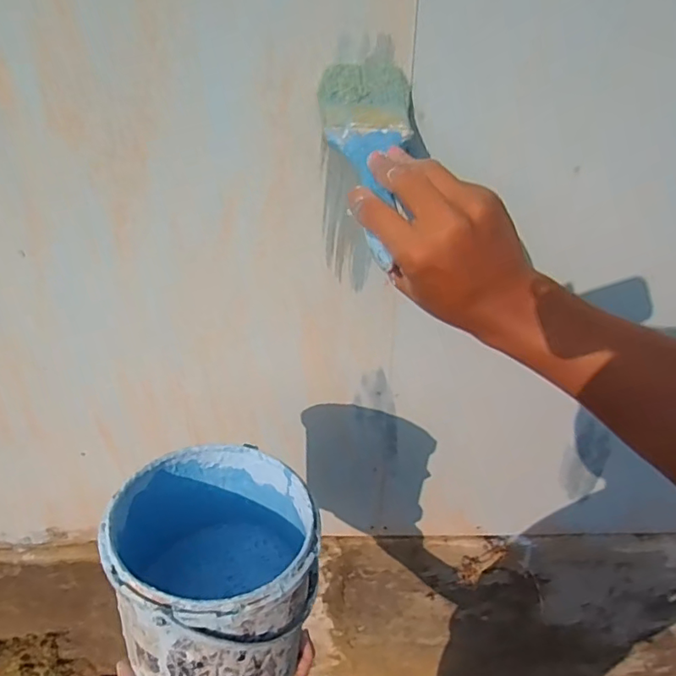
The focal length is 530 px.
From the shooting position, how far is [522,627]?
1039 mm

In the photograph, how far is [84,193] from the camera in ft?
1.611

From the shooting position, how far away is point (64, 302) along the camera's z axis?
0.570 meters

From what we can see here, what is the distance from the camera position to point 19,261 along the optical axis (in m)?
0.533

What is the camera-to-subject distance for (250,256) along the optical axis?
0.547 metres

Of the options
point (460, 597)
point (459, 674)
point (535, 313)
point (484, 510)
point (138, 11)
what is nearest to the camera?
point (535, 313)

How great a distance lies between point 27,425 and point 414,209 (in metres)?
0.606

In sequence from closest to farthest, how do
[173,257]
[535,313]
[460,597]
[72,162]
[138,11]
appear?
[535,313] < [138,11] < [72,162] < [173,257] < [460,597]

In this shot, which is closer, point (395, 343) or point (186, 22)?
point (186, 22)

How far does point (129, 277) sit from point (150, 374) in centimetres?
13.9

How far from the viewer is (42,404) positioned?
656mm

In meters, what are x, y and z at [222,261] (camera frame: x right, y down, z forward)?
(-0.123, -0.076, 0.549)

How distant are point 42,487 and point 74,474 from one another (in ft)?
0.228

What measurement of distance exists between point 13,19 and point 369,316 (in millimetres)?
405

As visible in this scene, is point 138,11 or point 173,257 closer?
point 138,11

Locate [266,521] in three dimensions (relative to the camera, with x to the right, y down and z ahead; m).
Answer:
(-0.068, 0.171, 0.471)

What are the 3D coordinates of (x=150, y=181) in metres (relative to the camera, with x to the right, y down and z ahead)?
(-0.177, -0.143, 0.493)

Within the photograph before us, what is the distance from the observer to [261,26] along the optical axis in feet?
1.406

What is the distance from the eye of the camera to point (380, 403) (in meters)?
0.673

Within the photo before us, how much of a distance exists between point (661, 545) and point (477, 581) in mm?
291

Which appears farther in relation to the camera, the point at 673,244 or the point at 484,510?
the point at 484,510

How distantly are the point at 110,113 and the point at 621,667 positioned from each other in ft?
4.586

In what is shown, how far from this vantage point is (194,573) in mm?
447
